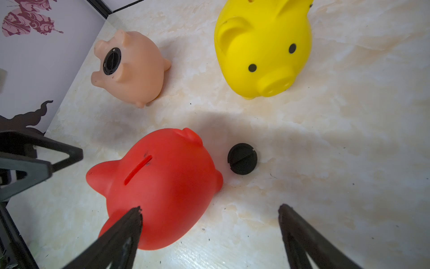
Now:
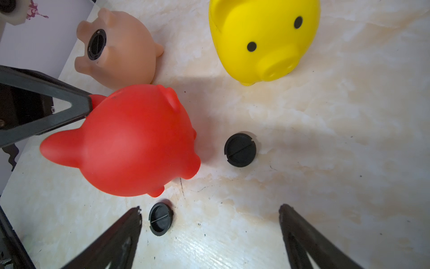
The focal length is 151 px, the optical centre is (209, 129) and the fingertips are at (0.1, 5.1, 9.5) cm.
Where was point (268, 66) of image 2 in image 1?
[267, 84]
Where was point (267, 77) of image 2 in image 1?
[266, 93]
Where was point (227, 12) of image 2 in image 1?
[231, 39]
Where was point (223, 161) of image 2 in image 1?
[226, 169]
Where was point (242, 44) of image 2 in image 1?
[244, 66]
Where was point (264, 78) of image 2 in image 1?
[263, 94]
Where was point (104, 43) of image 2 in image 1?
[119, 60]
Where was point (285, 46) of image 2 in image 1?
[281, 68]
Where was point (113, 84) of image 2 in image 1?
[125, 97]
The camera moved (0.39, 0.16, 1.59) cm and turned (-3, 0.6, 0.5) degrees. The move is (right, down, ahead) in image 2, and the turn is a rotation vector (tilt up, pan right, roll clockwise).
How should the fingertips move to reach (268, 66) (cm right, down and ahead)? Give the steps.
In image 1: (267, 84)
Lens distortion: small
With the camera's turn undone = (267, 84) rotated by (3, -0.6, -0.5) degrees = (266, 75)
Shift in y = 75 - 66 = 9 px, too small to triangulate
Depth ~ 13.6 cm
Right of the camera ~ 5.3 cm
Down from the camera ~ -5.3 cm
From the fingertips = (right, down, depth) - fingertips = (5.3, -5.3, 13.6) - (0.1, 5.1, 9.5) = (5.2, -10.4, 4.1) cm
Between the fingers? no
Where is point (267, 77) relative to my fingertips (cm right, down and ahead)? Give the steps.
In image 1: (266, 93)
Lens distortion: small
With the camera's turn undone = (266, 93) rotated by (3, -0.6, -0.5) degrees = (265, 84)
Shift in y = 84 - 77 = 7 px, too small to triangulate
Depth ~ 14.9 cm
Right of the camera ~ 5.7 cm
Down from the camera ~ -4.8 cm
From the fingertips = (right, down, depth) - fingertips = (5.7, -4.8, 14.9) - (0.1, 5.1, 9.5) = (5.6, -9.9, 5.4) cm
Between the fingers? no
